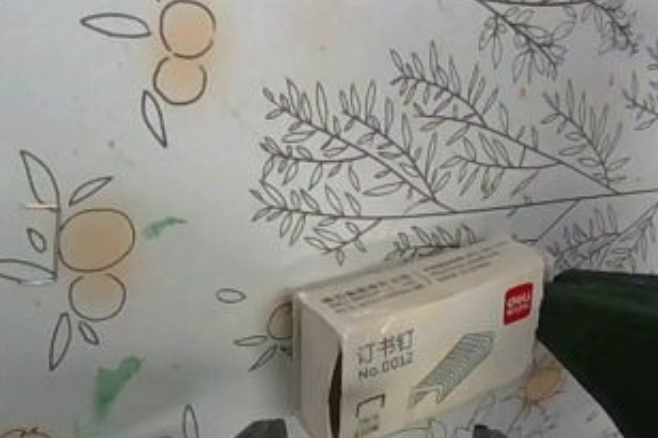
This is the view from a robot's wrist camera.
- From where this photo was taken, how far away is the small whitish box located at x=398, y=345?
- 6.3 inches
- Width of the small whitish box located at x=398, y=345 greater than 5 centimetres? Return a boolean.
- False
